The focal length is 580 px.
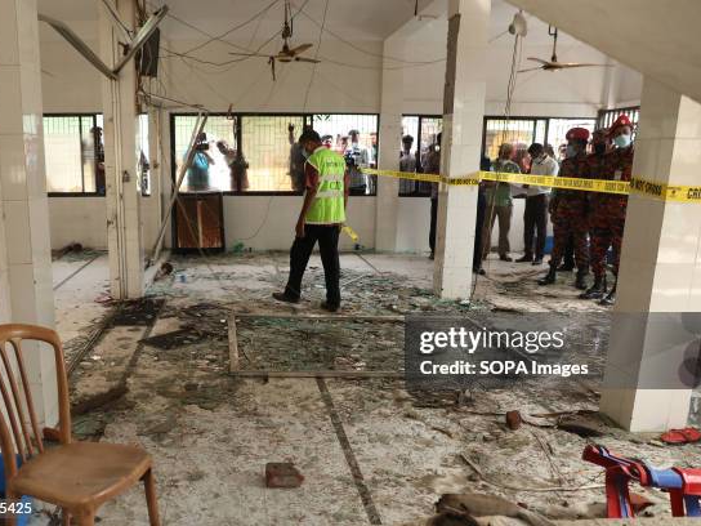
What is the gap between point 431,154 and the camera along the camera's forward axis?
8923 millimetres

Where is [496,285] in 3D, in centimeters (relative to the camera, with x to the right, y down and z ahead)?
(175, 27, 700)

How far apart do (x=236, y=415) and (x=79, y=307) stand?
2.94 metres

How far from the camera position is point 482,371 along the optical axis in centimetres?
421

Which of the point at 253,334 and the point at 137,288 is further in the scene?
the point at 137,288

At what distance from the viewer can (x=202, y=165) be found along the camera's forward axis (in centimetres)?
870

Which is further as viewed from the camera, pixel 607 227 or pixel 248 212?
pixel 248 212

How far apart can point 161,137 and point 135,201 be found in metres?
3.10

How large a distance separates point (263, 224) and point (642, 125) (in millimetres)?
6447

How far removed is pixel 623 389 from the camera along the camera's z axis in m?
3.34

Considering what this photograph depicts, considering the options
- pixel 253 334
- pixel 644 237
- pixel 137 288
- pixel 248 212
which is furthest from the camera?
pixel 248 212

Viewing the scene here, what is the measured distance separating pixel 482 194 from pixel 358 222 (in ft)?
7.10

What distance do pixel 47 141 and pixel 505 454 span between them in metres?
7.91

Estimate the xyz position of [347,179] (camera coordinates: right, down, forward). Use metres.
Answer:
(-0.03, -0.80, 5.59)

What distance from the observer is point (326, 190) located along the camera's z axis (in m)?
5.27

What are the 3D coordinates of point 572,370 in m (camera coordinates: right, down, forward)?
(1.64, 0.80, 4.33)

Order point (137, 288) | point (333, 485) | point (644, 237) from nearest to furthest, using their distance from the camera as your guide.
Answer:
point (333, 485) → point (644, 237) → point (137, 288)

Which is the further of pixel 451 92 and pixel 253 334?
pixel 451 92

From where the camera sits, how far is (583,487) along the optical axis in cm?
270

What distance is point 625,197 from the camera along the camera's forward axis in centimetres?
593

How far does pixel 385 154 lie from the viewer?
350 inches

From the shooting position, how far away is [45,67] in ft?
26.1

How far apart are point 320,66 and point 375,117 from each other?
3.72 ft
